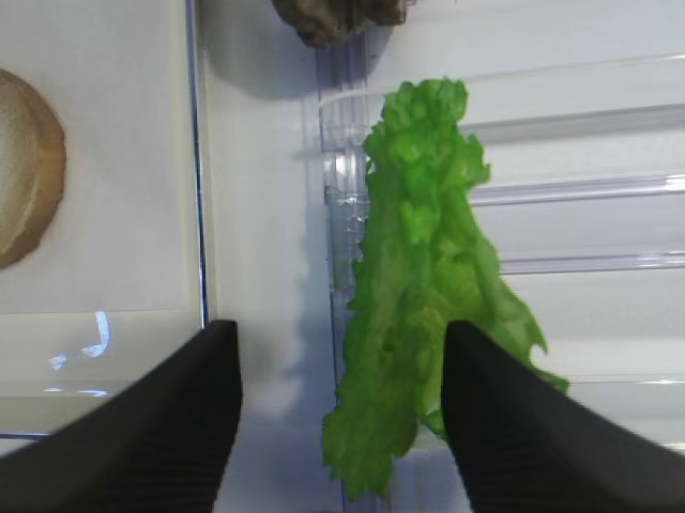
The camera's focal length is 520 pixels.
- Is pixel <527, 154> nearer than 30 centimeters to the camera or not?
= yes
